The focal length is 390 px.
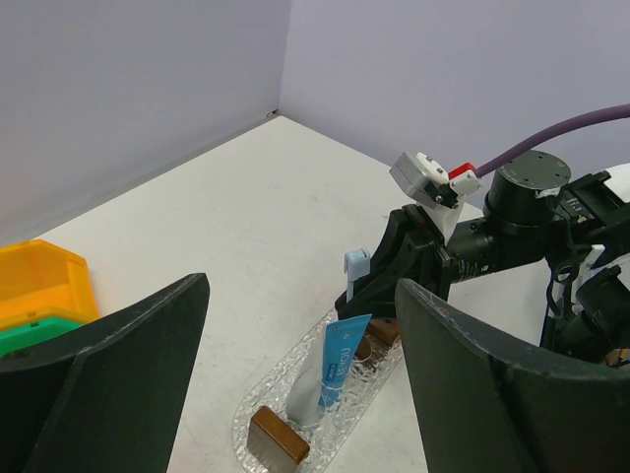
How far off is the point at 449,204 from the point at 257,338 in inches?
12.37

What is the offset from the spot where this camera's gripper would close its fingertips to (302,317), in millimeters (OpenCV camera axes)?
(-9, 91, 398)

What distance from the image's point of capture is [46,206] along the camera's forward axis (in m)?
0.601

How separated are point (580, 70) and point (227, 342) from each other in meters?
0.716

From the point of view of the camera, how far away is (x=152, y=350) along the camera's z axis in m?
0.100

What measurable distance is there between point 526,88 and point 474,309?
42.0cm

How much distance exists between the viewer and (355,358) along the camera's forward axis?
0.494 metres

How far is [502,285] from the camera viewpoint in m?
0.670

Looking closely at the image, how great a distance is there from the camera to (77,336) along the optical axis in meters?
0.086

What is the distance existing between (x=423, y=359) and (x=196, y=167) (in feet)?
2.366

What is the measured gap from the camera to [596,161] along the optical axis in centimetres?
70.2

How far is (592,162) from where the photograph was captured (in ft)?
2.319

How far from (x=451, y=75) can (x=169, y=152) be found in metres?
0.580

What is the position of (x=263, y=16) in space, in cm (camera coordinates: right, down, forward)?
(-10.4, -47.0, 80.4)

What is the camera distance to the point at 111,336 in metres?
0.086

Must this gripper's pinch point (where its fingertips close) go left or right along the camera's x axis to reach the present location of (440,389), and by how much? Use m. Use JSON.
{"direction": "right", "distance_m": 0.037}

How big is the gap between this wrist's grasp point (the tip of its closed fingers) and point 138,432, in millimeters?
74

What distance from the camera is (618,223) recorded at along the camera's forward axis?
13.25 inches

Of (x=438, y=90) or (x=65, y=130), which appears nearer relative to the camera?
(x=65, y=130)

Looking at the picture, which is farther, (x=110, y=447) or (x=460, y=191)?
(x=460, y=191)

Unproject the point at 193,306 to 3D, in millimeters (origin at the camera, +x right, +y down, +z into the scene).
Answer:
(-41, 23, 134)

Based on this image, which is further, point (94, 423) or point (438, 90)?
point (438, 90)

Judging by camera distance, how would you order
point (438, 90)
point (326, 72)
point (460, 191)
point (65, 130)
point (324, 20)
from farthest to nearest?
point (326, 72) > point (324, 20) > point (438, 90) > point (65, 130) > point (460, 191)

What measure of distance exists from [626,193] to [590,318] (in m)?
0.246

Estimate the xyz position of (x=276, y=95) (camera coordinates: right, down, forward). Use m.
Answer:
(-0.094, -0.373, 0.990)

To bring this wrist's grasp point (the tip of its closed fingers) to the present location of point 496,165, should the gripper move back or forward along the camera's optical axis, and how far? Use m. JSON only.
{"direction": "forward", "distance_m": 0.157}

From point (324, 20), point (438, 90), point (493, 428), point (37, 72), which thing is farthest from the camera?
point (324, 20)
